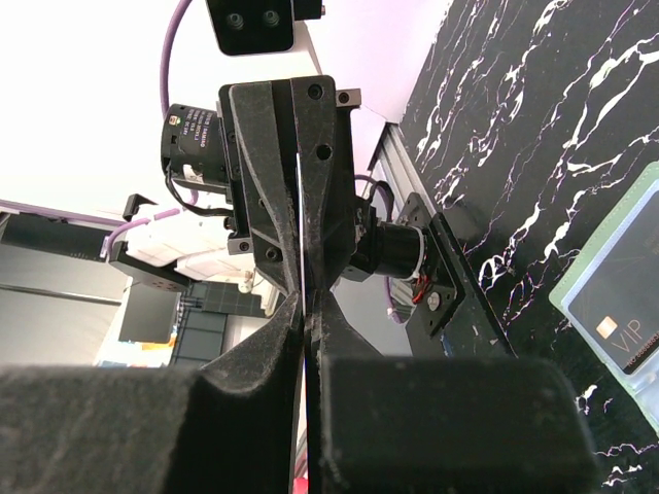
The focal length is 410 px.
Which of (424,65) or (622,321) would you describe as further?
(424,65)

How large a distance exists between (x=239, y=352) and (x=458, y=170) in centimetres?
40.4

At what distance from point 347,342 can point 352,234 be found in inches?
5.55

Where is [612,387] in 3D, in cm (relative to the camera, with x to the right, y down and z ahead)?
(16.0, 7.7, 22.7)

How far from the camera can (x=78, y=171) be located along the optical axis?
705mm

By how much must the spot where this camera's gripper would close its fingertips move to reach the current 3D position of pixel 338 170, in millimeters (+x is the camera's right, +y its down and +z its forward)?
(12, -60, 70)

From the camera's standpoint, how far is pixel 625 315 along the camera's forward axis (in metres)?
0.22

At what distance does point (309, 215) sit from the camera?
0.18 meters

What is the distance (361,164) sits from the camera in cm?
76.3

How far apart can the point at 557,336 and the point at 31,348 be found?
10.707ft

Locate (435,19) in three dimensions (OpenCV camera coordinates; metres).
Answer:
(0.151, -0.334, 0.577)

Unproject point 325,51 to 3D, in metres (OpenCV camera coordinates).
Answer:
(-0.007, -0.302, 0.611)

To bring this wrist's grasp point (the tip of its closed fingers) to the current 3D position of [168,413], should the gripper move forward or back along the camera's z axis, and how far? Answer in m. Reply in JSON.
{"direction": "back", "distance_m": 0.115}

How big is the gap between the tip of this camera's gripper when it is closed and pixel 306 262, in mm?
26

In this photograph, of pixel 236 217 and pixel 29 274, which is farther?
pixel 29 274

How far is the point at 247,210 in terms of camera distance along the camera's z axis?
0.735ft

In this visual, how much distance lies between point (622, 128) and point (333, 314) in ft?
0.82

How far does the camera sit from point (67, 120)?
64.4 centimetres

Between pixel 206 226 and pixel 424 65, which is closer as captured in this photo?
pixel 206 226

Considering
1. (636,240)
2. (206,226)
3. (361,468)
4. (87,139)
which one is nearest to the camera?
(361,468)

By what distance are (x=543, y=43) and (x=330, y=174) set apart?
0.898 feet

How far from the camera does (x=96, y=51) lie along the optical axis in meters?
0.57

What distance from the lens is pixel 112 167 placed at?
27.58 inches

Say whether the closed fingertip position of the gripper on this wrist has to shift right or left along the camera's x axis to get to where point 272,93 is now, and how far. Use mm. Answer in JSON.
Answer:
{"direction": "left", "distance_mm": 21}

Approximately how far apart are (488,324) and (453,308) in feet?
0.19

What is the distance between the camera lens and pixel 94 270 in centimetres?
297.1

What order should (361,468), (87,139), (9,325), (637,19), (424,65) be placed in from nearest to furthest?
1. (361,468)
2. (637,19)
3. (424,65)
4. (87,139)
5. (9,325)
